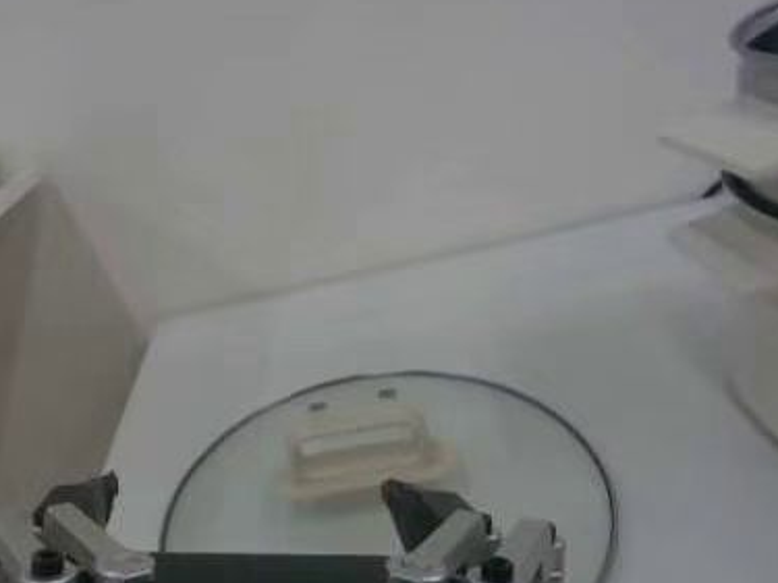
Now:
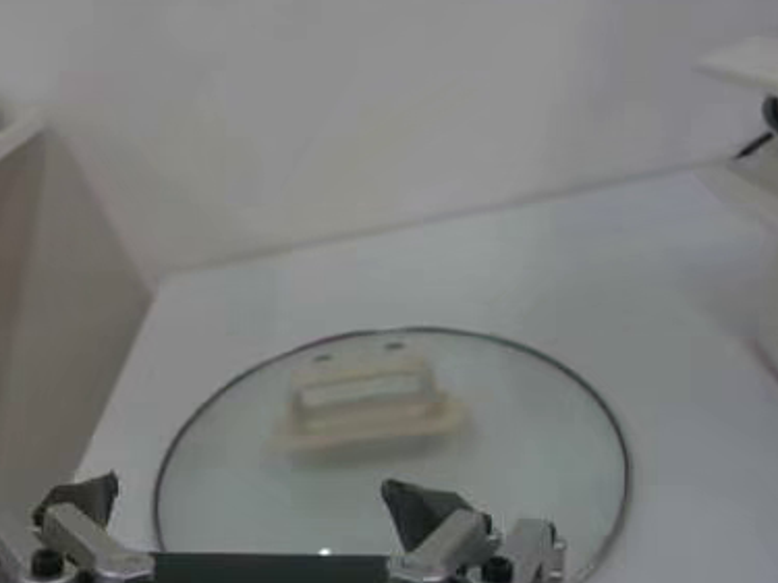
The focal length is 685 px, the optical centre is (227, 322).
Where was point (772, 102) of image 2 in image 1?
[728, 175]
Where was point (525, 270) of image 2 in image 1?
[509, 313]
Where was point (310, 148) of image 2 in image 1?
[298, 196]
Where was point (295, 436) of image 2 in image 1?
[295, 486]
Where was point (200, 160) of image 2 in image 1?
[192, 209]
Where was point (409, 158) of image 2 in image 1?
[394, 204]
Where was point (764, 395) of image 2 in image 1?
[739, 436]
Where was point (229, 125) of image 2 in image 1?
[219, 176]
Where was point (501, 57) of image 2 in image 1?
[478, 107]
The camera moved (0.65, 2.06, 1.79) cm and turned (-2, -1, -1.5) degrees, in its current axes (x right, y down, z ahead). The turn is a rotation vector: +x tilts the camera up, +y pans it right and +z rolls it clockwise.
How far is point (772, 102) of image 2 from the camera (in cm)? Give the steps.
Same point in image 1: (728, 175)
Lens distortion: too large to triangulate
Depth by eye: about 33.9 cm
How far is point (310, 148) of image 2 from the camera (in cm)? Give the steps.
Same point in image 1: (298, 196)
Lens distortion: small
Without the rotation = (298, 196) rotated by (2, 1, 1.5) degrees = (314, 173)
Disparity in y = 173 - 148 = 25 px
Pixels from centre = 173 - 322 = -149 px
Depth = (focal length * move down - pixels from centre * move ahead) / disparity = (685 * 2.06 - (-149) * 1.79) / 25 = (1411.1 - (-266.71)) / 25 = 1677.81 / 25 = 67.1 cm
